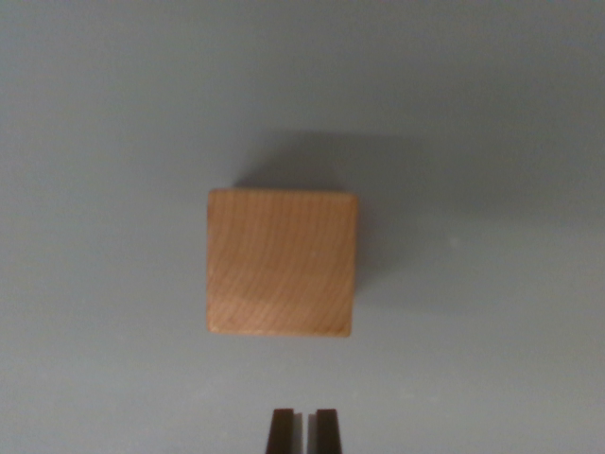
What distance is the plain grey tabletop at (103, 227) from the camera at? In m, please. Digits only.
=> 0.212
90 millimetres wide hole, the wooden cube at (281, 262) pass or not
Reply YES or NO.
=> YES
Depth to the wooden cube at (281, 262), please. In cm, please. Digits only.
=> 17.0
